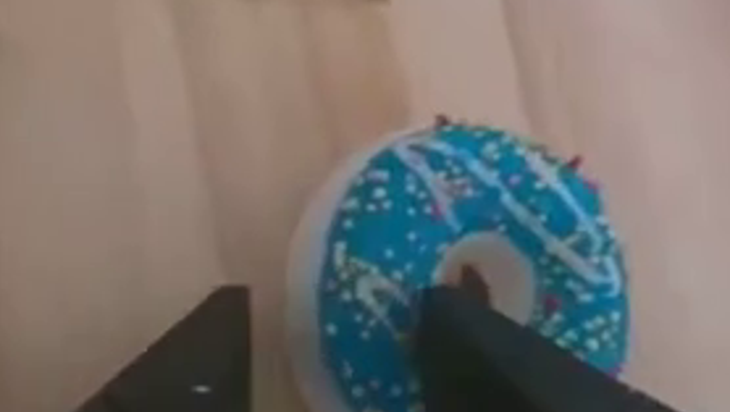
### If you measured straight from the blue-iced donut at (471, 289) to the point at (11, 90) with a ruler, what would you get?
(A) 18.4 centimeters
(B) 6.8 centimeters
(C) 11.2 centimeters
B

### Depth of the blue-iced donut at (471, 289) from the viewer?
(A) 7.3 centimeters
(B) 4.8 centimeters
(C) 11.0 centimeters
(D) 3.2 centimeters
C

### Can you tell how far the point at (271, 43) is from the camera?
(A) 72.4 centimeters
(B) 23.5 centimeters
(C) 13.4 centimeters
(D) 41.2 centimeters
C

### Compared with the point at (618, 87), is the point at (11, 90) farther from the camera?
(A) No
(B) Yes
A

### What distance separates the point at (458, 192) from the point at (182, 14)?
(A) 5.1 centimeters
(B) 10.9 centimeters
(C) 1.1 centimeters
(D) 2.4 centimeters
A

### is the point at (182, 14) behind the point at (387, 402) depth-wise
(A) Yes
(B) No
A

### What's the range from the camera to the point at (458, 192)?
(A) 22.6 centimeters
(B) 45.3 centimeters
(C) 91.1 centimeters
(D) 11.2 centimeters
D

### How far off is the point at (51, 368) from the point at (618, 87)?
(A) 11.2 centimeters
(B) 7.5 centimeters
A

